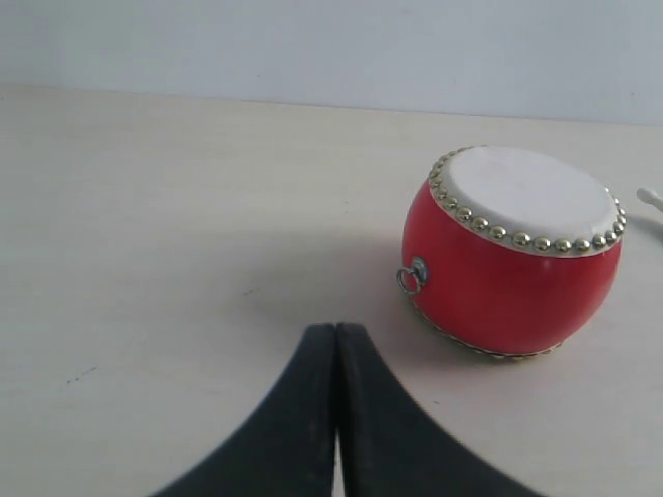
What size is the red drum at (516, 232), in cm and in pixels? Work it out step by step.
Actual size ≈ 14.2 cm
Edge pixels: (465, 344), (551, 158)
Apparent size = sqrt((551 - 465)^2 + (344 - 158)^2) = 205 px
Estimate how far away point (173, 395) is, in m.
0.300
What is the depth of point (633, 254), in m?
0.461
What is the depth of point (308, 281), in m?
0.389
